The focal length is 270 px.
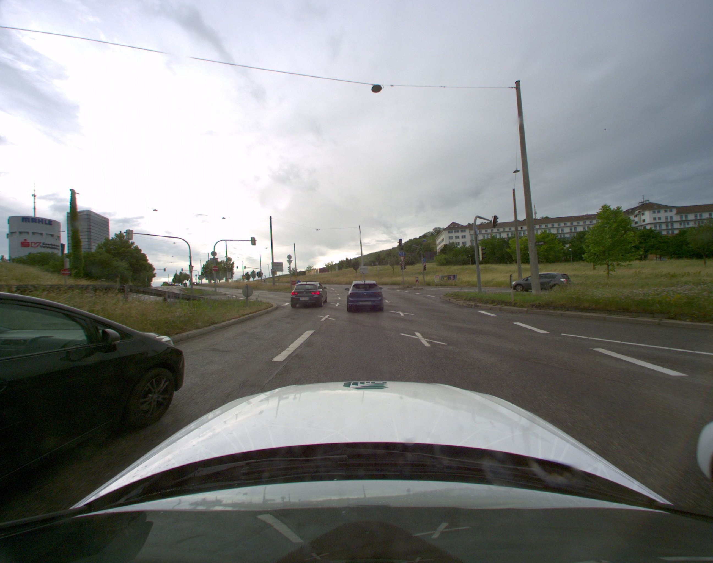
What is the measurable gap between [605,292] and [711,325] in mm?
2719

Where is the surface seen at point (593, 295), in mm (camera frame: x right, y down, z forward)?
(8646, 582, 9939)

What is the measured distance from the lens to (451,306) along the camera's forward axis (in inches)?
537

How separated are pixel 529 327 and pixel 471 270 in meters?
48.5

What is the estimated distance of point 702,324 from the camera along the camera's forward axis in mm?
7286

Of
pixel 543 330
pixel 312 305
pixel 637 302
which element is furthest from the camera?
pixel 312 305

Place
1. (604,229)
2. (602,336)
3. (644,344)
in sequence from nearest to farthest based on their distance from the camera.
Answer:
(644,344) < (602,336) < (604,229)

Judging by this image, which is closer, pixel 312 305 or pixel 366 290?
pixel 366 290

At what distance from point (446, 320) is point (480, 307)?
3.98m

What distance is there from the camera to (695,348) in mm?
5511

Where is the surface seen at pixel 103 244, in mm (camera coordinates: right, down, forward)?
(-49809, -6786, 51541)

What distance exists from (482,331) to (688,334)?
4873 mm

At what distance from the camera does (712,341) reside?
5.96 m

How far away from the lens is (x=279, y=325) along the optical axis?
9440mm

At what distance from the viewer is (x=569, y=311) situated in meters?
9.98

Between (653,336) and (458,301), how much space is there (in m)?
8.00

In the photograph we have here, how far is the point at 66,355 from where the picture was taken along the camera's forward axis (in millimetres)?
2217

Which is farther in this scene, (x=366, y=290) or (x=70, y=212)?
(x=70, y=212)

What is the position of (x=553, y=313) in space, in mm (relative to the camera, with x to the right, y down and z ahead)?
(7267, 1257, 10073)

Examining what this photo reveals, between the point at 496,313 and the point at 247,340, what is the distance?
9372mm

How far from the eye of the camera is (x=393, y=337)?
7091 mm

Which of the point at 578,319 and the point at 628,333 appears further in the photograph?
the point at 578,319

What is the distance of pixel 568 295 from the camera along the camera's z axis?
35.8 ft
